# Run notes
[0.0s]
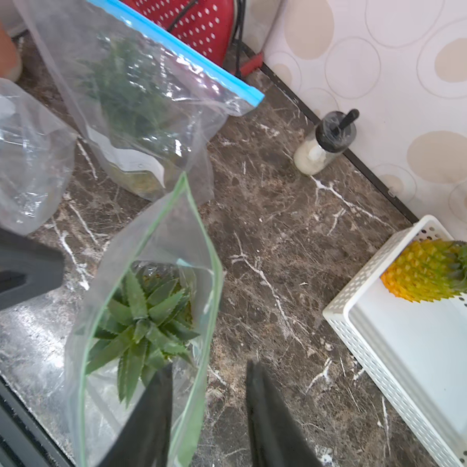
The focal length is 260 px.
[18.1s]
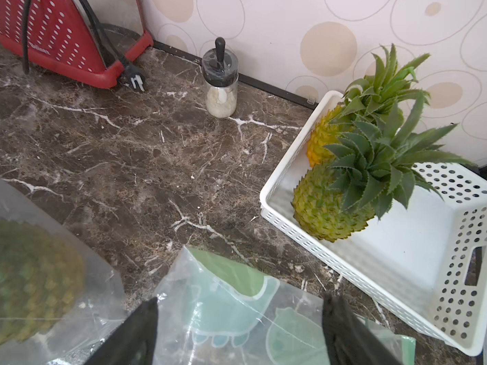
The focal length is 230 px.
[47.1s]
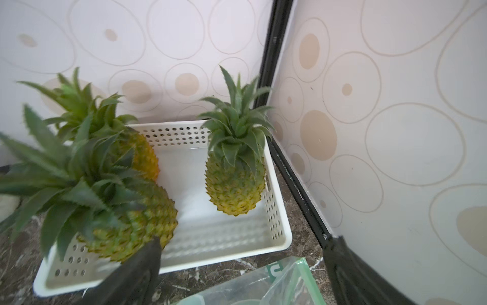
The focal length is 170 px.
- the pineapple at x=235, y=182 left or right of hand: Left
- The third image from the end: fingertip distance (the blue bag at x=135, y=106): 23.6 centimeters
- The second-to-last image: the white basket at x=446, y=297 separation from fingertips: 44.2 centimeters
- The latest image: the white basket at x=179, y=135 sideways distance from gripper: Left 14.7 centimeters
